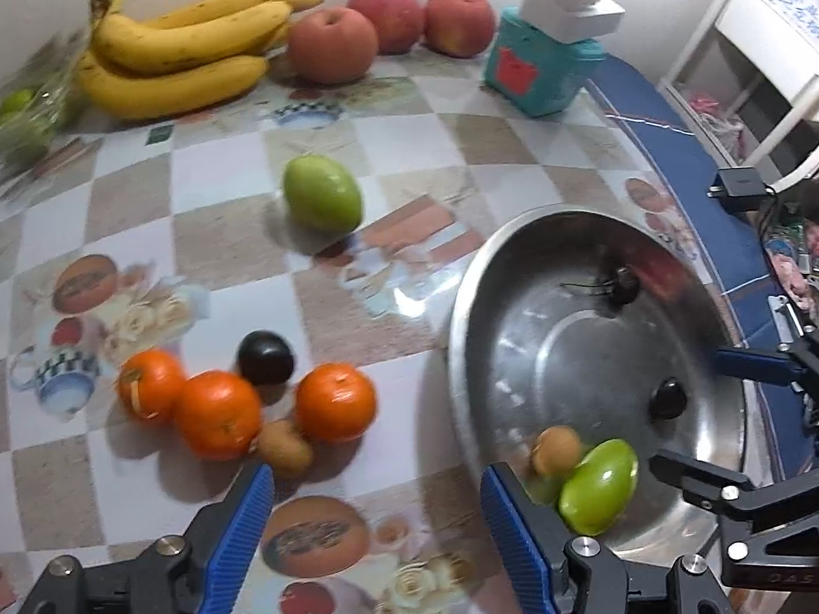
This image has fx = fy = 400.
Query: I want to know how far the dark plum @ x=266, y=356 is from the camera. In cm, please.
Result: 17.7 cm
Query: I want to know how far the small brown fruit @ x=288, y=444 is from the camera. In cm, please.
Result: 16.8 cm
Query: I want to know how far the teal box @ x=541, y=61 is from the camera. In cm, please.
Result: 23.4 cm
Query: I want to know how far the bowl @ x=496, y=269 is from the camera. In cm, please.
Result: 20.0 cm
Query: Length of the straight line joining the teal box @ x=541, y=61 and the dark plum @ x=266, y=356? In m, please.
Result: 0.309 m
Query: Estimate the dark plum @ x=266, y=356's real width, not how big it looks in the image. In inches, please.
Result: 1.1 in
